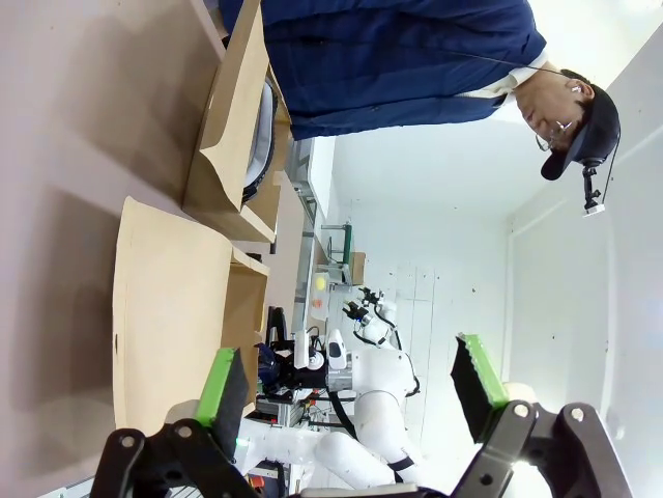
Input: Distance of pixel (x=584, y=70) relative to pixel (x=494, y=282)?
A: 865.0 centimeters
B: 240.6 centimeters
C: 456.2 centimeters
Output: B: 240.6 centimeters
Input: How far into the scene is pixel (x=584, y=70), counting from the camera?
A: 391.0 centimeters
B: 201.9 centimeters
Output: B: 201.9 centimeters
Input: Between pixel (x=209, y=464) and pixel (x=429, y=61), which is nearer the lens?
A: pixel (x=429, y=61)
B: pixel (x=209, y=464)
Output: B: pixel (x=209, y=464)
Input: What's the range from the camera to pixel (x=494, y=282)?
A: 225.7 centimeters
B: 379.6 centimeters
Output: B: 379.6 centimeters
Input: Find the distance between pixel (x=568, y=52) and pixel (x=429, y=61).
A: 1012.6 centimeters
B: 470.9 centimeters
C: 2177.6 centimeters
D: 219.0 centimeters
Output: D: 219.0 centimeters
